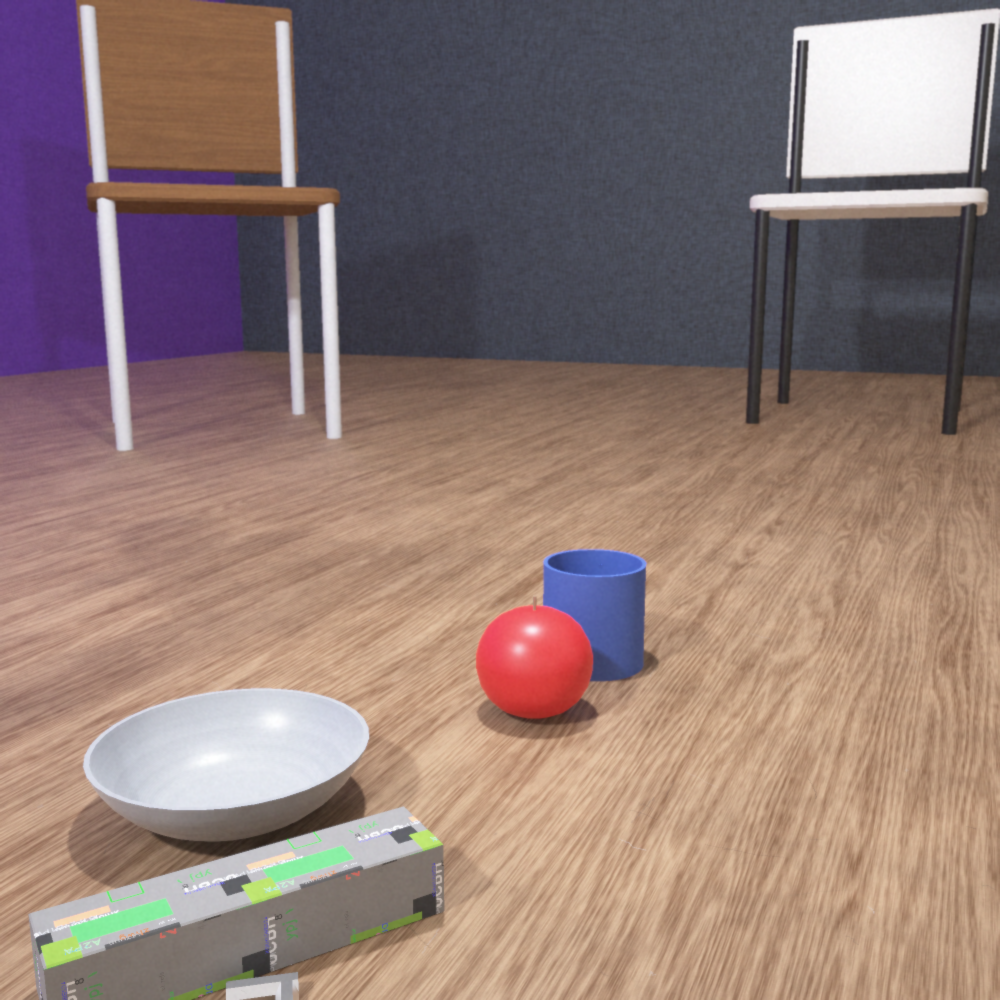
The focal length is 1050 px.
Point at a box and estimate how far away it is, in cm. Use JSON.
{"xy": [240, 913], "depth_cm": 45.7}
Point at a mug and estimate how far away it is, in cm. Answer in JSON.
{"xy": [602, 605], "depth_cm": 79.4}
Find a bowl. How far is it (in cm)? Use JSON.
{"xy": [227, 762], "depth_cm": 65.9}
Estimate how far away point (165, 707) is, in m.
0.661
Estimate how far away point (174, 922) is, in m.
0.445
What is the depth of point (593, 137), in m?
3.536
